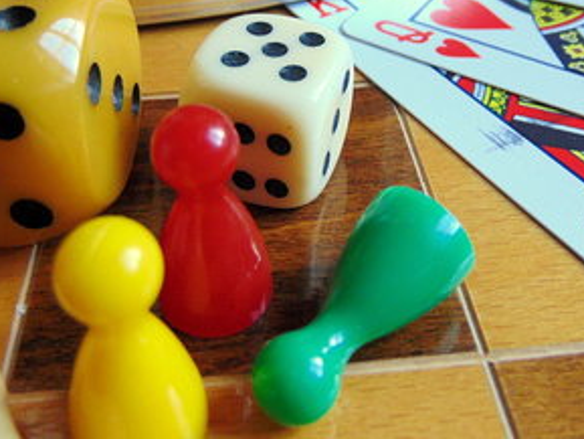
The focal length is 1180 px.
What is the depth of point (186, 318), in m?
0.11
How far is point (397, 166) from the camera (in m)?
0.13
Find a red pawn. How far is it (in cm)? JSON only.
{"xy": [207, 229], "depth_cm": 10.7}
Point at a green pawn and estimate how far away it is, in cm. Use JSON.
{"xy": [364, 300], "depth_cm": 10.5}
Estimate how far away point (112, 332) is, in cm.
9.6
